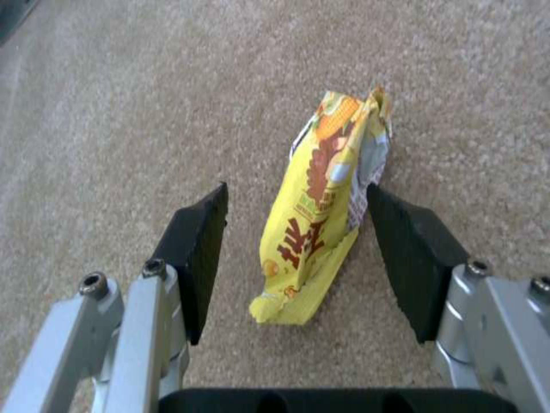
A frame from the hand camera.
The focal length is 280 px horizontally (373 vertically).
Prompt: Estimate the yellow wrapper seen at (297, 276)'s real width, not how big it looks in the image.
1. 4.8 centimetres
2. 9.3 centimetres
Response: 1. 4.8 centimetres

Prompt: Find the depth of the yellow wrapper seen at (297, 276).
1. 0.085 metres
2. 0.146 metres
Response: 2. 0.146 metres

